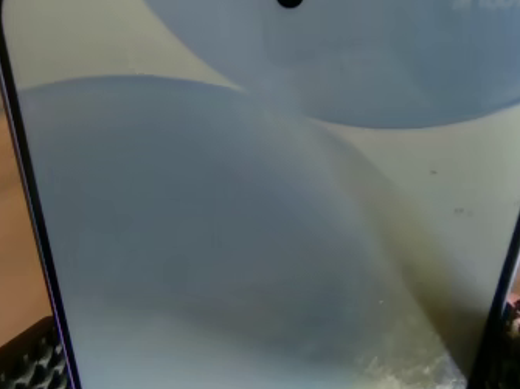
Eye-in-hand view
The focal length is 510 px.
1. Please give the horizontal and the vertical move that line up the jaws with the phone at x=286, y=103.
right by 0.2 inches, up by 2.0 inches
